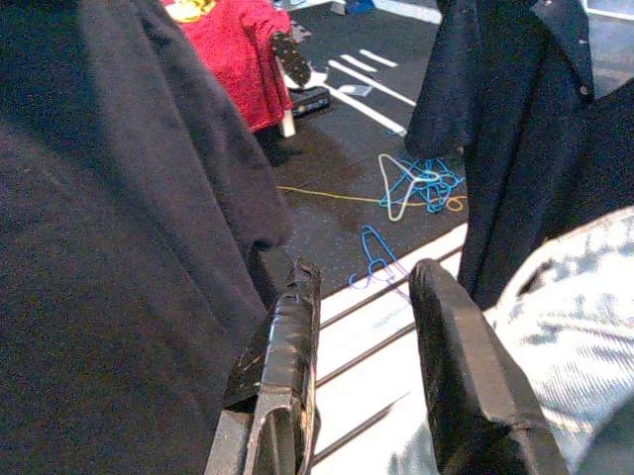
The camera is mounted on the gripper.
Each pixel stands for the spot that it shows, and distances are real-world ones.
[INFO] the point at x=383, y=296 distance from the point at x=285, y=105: 66.4 cm
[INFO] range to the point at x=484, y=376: 6.5 cm
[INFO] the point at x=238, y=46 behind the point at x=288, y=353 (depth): 108.2 cm
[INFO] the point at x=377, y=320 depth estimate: 91.4 cm
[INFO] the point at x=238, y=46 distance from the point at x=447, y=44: 81.7 cm
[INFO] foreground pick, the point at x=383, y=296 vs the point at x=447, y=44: The point at x=447, y=44
